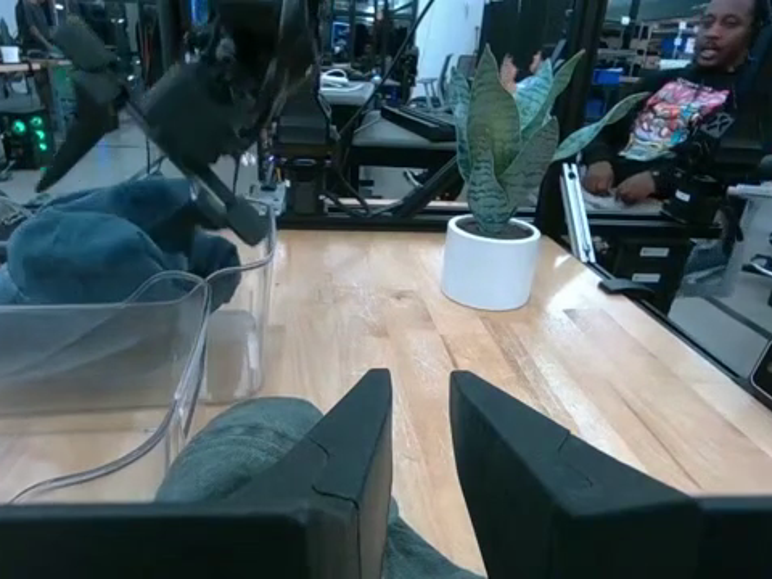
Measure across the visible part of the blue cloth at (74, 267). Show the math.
Actual span ≈ 12.2 cm
Opposite edges: (62, 199), (94, 376)
Span in the image = √((94 - 62)² + (376 - 199)²) = 180 px
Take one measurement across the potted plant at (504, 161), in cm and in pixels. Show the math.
Actual span ≈ 22.9 cm
Opposite edges: (442, 271), (560, 66)
Span in the image = √((560 - 442)² + (271 - 66)²) = 237 px
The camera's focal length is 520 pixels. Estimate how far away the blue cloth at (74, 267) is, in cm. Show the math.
Depth = focal length × actual span / span in the image = 520 × 12.2 / 180 = 35.2 cm
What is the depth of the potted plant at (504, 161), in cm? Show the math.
Depth = focal length × actual span / span in the image = 520 × 22.9 / 237 = 50.2 cm
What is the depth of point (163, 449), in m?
0.324
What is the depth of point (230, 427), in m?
0.187
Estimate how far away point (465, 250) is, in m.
0.539
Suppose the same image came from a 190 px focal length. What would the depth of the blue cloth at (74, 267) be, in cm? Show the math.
Depth = focal length × actual span / span in the image = 190 × 12.2 / 180 = 12.9 cm
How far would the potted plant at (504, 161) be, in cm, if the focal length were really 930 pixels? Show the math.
Depth = focal length × actual span / span in the image = 930 × 22.9 / 237 = 89.9 cm
